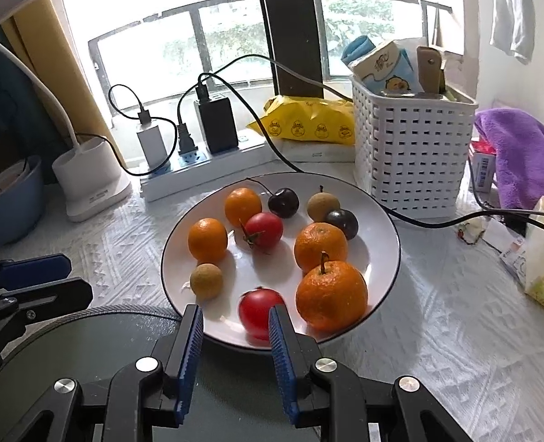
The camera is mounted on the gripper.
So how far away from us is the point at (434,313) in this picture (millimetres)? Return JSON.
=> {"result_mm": 168}
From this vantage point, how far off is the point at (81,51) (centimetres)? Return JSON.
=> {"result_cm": 127.1}
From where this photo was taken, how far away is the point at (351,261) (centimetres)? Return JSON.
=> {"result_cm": 20.7}
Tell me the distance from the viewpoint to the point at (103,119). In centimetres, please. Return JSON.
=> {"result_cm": 34.8}
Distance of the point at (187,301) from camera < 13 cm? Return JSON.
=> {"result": false}
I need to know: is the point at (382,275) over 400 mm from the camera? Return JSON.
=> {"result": false}
